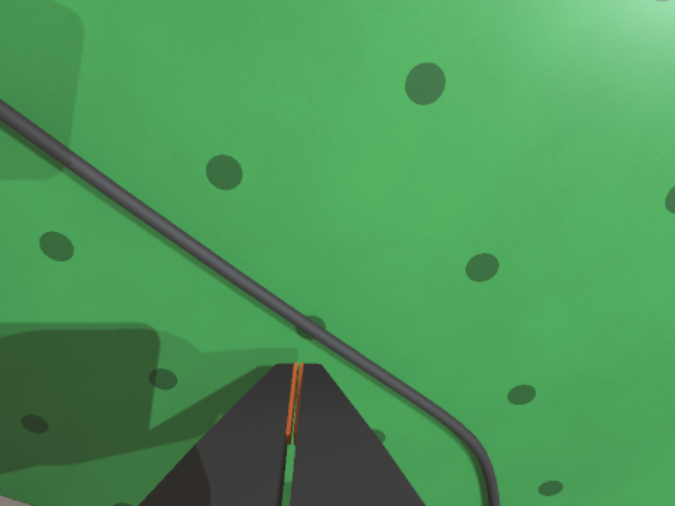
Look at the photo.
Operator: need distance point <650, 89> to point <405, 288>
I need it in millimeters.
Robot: Just about 71 mm.
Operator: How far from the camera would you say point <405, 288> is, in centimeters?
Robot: Looks like 12.1 cm.
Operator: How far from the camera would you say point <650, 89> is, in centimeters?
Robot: About 9.8 cm.
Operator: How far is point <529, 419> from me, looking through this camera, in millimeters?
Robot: Looks like 145 mm.
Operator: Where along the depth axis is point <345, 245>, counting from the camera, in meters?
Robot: Approximately 0.114 m.
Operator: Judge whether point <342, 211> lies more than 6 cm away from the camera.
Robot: yes
